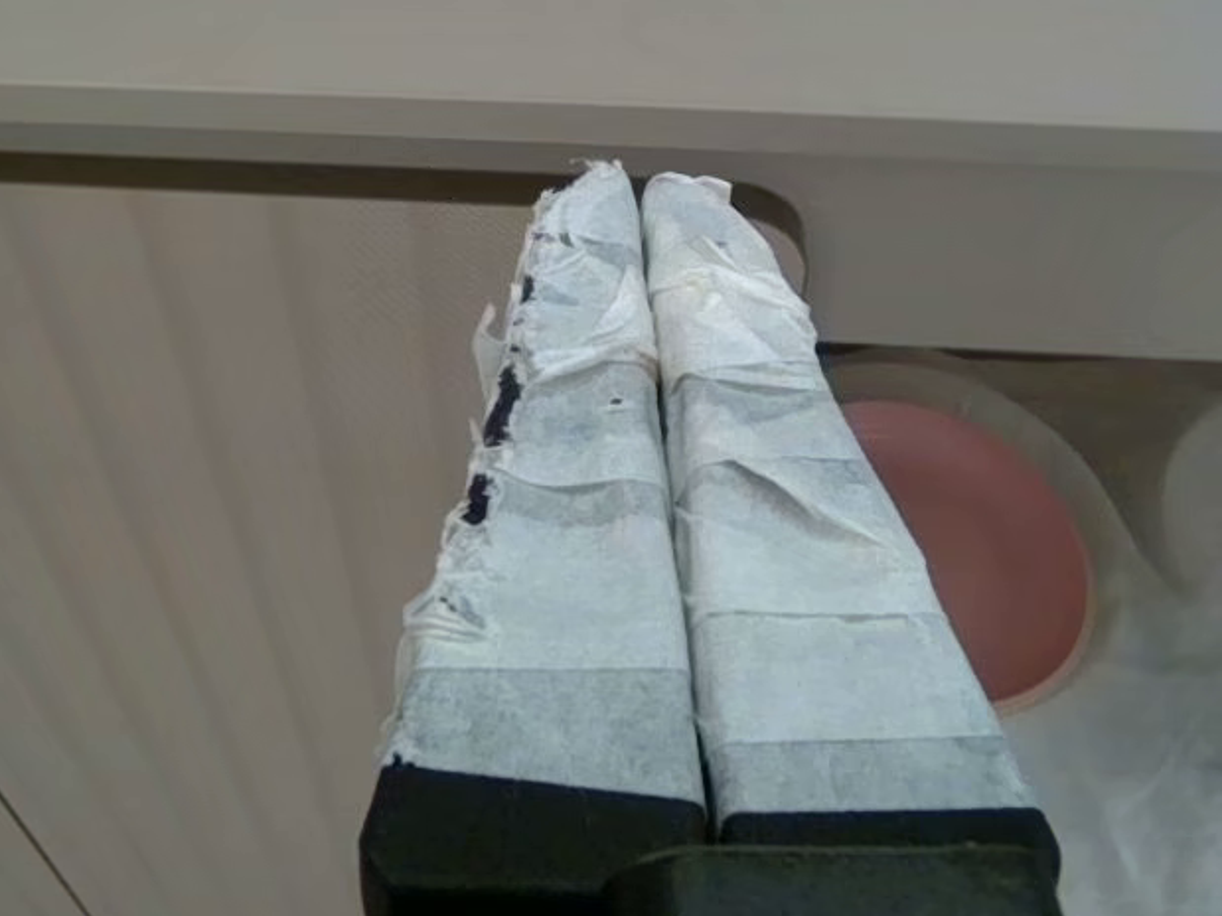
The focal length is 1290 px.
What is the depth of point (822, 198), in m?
0.387
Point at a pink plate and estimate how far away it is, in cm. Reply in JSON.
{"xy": [980, 510], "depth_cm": 78.0}
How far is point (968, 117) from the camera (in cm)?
35.5
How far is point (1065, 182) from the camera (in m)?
0.372
